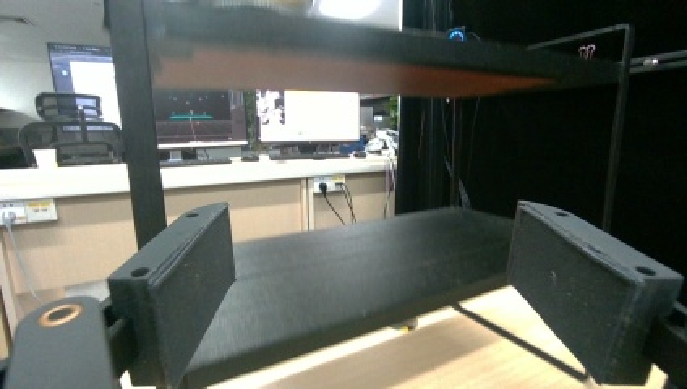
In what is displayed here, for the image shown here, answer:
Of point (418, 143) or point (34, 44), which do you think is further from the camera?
point (34, 44)

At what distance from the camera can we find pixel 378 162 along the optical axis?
1.597 meters

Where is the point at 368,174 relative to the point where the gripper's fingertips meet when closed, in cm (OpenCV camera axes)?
(10.1, -10.4, 146.5)

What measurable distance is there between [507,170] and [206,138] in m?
1.299

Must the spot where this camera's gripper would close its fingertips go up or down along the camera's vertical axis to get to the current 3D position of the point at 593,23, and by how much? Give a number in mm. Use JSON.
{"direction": "up", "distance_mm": 447}

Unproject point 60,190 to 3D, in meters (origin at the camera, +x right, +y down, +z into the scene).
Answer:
(-0.908, -0.017, 1.121)

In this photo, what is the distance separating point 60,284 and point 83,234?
177 millimetres

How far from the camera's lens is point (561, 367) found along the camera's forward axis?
1.155 ft

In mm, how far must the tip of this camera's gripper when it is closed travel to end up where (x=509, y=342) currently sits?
363

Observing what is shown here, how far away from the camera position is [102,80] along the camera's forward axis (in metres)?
3.265

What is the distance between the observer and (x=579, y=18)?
0.917 metres

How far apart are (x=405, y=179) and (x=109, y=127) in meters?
1.697

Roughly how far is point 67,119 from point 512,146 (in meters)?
2.166

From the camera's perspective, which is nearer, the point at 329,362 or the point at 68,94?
the point at 329,362

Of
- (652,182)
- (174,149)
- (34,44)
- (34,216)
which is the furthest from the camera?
(34,44)

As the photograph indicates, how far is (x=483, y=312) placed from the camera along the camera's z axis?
1.489 feet

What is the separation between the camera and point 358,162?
1.572 m

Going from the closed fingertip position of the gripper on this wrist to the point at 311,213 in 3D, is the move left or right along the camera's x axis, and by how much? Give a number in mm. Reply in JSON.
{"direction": "left", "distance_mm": 142}

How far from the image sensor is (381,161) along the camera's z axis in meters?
1.613

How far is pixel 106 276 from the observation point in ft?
3.905

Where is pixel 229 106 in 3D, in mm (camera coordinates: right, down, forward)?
(-548, -430, 1684)

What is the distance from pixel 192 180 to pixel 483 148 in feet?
3.377

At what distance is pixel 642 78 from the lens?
79.8cm

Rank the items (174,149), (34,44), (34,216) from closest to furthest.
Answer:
(34,216)
(174,149)
(34,44)

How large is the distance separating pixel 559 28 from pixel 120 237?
1.503m

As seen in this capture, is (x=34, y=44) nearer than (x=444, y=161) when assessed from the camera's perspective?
No

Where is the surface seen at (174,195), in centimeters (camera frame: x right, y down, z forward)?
(-60.1, -0.2, 124.4)
